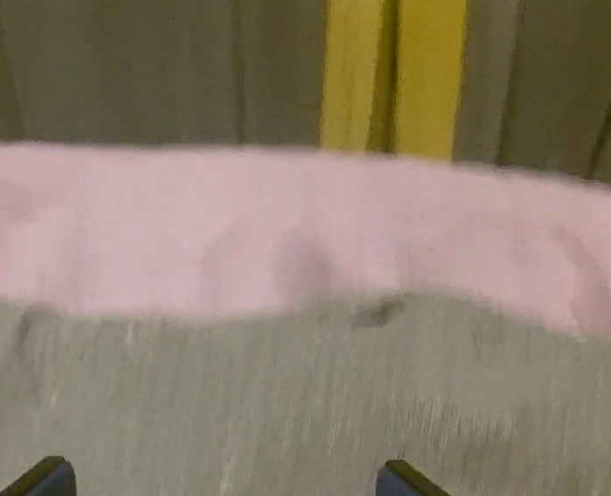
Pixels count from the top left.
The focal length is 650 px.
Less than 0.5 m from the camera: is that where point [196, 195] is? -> yes
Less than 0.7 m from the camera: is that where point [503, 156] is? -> no
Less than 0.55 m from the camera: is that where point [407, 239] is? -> yes
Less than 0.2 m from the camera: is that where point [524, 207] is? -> no
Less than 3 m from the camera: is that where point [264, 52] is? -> yes
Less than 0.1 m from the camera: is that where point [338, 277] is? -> no
